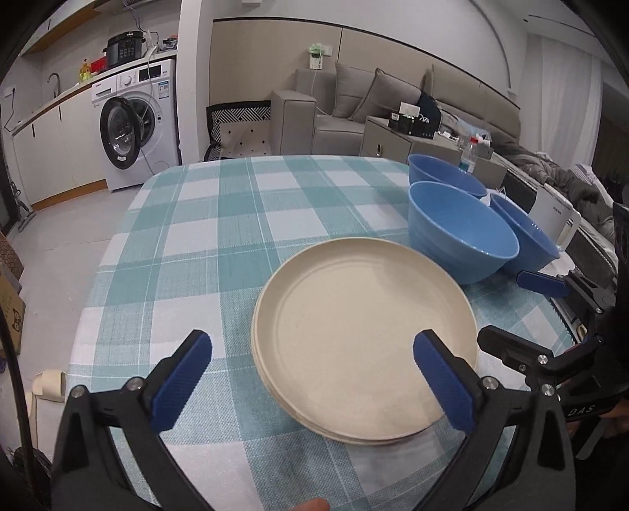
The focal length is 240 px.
What depth would a depth sensor at the camera report for the spot at (371,150), in centimetres?

106.5

How far back from the lens is the spot at (414,437), in centimetres?

14.6

Is the spot at (114,313) nearer to the camera than the spot at (477,238), or the other way round?

spot at (114,313)

Please give distance of the spot at (493,261) from the spot at (414,437). In centimetres, please.

18.7

Depth of the spot at (493,261) from the viewer, in centimetres?

20.0

